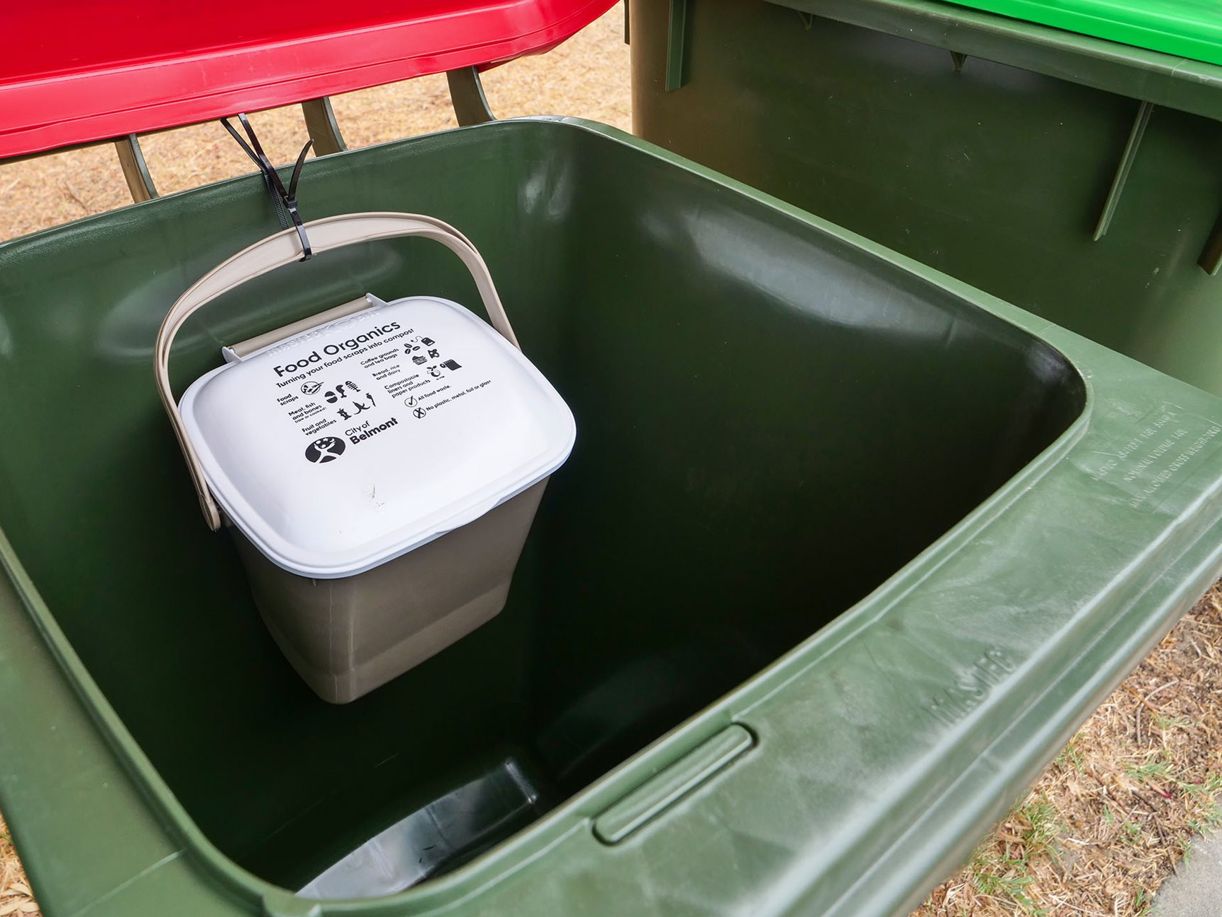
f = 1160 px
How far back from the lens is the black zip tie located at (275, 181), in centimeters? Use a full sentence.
Measured from the camera, the black zip tie located at (275, 181) is 65.4 cm away.
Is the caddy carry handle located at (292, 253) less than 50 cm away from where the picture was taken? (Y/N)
N
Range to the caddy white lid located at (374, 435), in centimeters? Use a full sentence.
The estimated depth of the caddy white lid located at (374, 435) from the camera is 64.8 cm.
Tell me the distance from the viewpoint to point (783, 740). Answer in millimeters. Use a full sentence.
From the viewpoint of this photo, point (783, 740) is 411 mm away.
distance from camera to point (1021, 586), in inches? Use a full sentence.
Relative to the camera, point (1021, 586) sits at a depth of 18.1 in.
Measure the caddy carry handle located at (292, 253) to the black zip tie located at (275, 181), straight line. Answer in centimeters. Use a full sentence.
The estimated distance from the black zip tie located at (275, 181) to the caddy carry handle located at (292, 253) is 4.2 cm.
